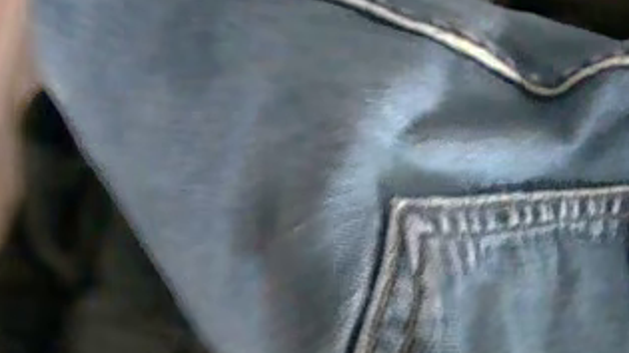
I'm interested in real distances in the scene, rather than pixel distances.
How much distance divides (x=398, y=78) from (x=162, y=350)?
0.373 ft

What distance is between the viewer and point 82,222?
0.204m

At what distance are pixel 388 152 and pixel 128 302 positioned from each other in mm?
97

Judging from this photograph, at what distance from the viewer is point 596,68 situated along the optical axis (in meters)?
0.189

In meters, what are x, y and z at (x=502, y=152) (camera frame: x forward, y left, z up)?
(0.177, -0.053, 0.007)

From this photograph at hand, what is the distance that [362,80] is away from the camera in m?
0.164

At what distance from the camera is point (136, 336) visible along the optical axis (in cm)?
20.8

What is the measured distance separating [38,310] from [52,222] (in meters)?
0.033

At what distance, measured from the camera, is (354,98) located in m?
0.162

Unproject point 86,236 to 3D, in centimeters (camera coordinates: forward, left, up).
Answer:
(20.5, 6.8, -1.8)

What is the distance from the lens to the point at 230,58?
0.524ft

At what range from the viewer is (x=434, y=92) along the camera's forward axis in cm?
17.1

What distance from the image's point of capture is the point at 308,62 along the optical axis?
6.40 inches

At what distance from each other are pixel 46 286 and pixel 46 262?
1.1cm
